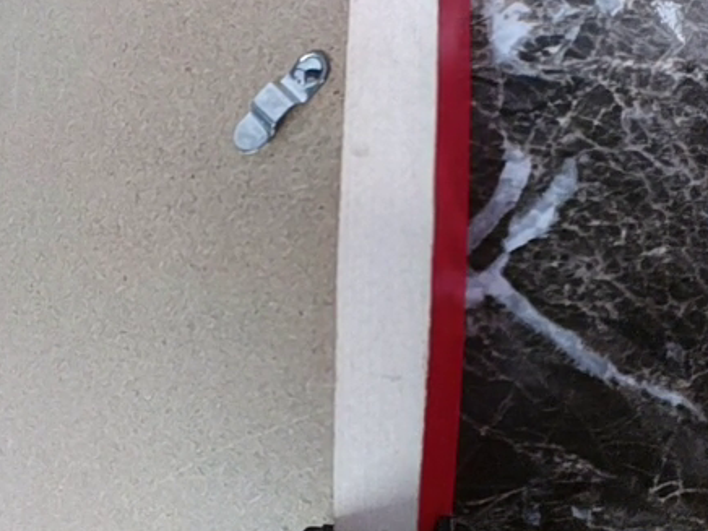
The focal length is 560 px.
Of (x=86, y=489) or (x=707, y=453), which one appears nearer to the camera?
(x=707, y=453)

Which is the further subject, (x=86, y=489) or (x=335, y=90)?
(x=86, y=489)

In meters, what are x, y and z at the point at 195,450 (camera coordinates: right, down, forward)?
(-0.035, 0.040, 0.114)

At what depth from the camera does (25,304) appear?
14.1cm

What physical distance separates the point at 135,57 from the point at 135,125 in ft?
0.058

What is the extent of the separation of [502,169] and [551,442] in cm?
5.0

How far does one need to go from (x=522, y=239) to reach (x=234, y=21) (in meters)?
0.074

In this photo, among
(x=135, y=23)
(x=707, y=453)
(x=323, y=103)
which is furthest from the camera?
(x=135, y=23)

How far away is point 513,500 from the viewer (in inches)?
3.72

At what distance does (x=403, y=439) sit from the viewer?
0.270 ft

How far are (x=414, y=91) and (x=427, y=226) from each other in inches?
0.83

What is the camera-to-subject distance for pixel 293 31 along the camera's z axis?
4.07 inches

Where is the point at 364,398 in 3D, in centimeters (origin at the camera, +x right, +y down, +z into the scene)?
(0.2, 2.1, 8.5)

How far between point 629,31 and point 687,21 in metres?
0.011

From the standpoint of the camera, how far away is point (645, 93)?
0.084 meters

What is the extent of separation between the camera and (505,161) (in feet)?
0.314

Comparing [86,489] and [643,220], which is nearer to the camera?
[643,220]

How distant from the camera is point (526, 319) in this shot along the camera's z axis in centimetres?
9.4

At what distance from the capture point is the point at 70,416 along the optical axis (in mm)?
133

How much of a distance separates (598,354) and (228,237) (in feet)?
0.240

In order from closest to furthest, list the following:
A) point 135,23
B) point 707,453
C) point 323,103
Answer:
point 707,453, point 323,103, point 135,23

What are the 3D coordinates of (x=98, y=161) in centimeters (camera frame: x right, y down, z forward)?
(-6.4, -2.6, 12.7)

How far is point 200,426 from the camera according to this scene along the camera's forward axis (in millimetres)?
113
